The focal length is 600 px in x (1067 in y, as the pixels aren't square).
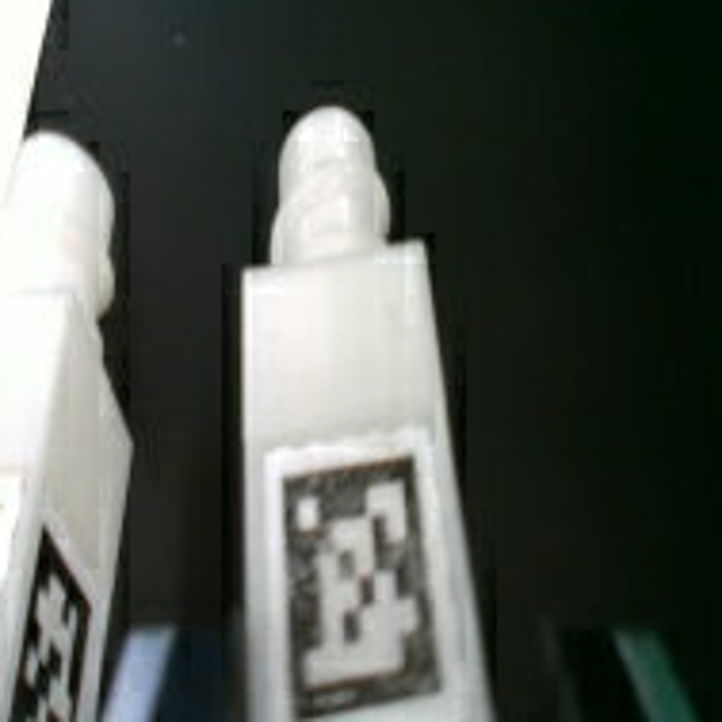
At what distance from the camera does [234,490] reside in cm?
11.8

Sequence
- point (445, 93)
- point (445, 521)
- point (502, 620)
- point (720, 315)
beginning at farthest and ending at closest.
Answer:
point (445, 93) > point (720, 315) > point (502, 620) > point (445, 521)

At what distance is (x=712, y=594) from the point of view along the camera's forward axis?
0.111 m

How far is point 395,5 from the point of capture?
0.163 meters

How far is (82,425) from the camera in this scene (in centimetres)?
9.9

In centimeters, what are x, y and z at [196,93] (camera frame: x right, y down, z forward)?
(-4.2, -3.8, 15.3)

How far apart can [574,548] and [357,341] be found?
0.050m

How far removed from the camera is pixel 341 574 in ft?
0.261

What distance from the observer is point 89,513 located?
0.101 meters

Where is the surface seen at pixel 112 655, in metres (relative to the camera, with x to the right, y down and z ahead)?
(-0.044, 0.030, 0.108)

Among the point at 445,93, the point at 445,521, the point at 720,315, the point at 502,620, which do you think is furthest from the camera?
the point at 445,93

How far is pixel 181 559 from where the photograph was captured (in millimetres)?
114

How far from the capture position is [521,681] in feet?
0.351

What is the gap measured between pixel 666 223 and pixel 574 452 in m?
0.043

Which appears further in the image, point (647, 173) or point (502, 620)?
point (647, 173)

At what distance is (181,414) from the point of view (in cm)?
12.4

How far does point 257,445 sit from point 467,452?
5.0 centimetres

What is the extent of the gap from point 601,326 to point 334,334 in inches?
2.60

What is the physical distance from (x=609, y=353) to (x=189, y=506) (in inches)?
3.46

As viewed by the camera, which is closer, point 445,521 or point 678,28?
point 445,521

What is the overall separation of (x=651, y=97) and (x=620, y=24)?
0.016 m

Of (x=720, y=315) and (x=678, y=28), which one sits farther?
(x=678, y=28)

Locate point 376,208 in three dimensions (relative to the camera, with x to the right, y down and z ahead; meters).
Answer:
(0.003, -0.016, 0.112)
